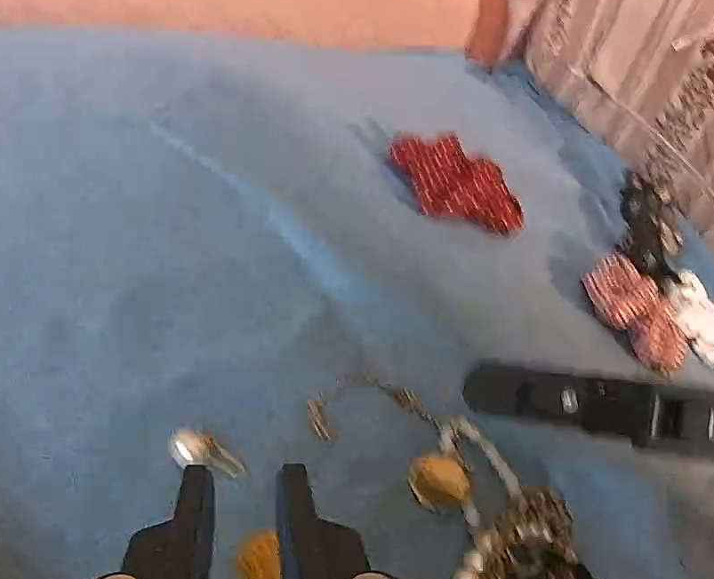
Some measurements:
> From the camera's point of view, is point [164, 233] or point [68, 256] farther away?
point [164, 233]
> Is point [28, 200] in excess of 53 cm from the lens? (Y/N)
N
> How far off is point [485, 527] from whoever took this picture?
20.4 cm
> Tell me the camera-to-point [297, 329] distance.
23.4 cm
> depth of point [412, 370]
24.8 cm
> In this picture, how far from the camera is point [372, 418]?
21.8 cm
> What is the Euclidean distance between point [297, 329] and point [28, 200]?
13.7 cm
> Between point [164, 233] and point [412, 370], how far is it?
12.9 cm
